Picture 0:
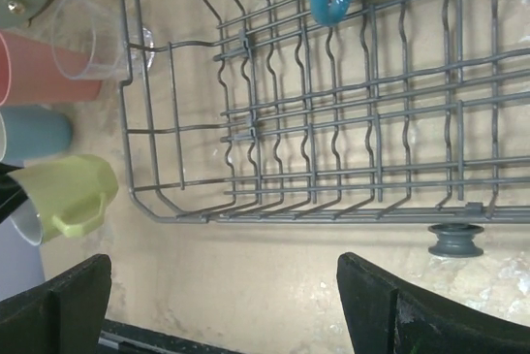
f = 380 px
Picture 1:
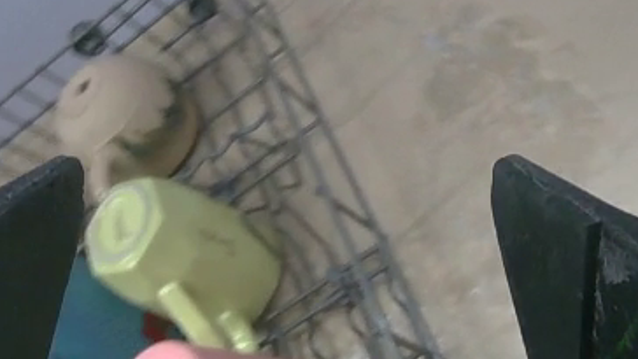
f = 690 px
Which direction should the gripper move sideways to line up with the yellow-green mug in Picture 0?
Left
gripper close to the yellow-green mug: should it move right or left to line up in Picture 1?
Left
